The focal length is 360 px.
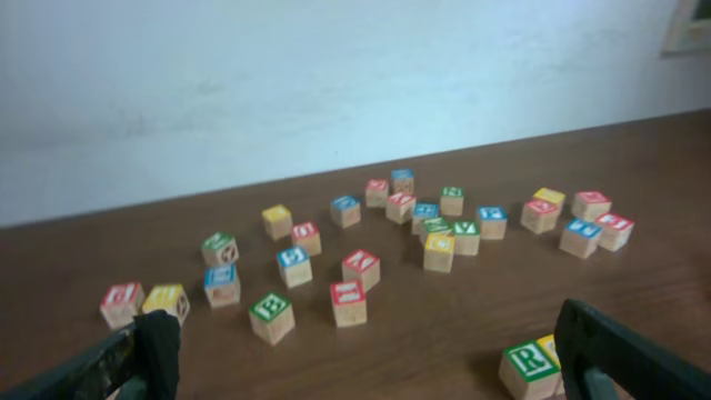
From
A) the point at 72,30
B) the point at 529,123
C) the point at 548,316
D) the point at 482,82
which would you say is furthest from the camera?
the point at 529,123

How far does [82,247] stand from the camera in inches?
19.60

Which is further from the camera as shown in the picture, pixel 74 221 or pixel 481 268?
pixel 74 221

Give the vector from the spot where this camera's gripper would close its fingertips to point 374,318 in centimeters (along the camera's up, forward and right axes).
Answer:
(-8.3, 26.5, 1.9)

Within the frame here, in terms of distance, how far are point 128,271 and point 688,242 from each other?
686 mm

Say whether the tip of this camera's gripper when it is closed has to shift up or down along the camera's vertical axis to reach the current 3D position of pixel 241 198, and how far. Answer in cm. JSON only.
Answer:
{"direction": "up", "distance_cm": 3.8}

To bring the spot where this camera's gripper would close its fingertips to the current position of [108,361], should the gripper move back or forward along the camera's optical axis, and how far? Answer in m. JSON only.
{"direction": "back", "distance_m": 0.027}

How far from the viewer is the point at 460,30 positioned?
1.963ft

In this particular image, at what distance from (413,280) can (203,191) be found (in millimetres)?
405

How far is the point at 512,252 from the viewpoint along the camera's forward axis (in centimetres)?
43.5

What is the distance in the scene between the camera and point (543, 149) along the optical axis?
0.69 metres

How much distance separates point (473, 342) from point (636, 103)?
0.75 metres

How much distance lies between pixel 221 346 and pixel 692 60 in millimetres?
1035

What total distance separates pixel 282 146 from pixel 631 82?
727 millimetres

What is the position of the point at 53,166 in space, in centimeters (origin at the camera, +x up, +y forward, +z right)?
(5.3, 54.0, -45.9)

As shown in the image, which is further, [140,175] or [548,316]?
[140,175]

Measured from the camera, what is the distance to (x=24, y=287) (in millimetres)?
433

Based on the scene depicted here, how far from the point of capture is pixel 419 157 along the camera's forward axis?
689mm

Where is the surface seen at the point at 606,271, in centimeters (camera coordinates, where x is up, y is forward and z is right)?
(-7.9, 39.7, 27.7)

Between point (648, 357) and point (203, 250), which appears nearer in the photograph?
point (648, 357)

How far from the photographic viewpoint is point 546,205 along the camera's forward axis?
46.4 centimetres

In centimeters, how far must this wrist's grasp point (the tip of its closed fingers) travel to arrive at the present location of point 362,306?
25.6

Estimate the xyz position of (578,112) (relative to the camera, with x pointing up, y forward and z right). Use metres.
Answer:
(0.183, 0.745, 0.461)

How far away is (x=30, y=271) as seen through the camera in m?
0.46

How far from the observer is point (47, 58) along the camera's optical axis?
1.564 feet

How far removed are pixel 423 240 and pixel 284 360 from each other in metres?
0.22

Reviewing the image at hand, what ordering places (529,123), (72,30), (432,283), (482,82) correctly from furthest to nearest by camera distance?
1. (529,123)
2. (482,82)
3. (72,30)
4. (432,283)
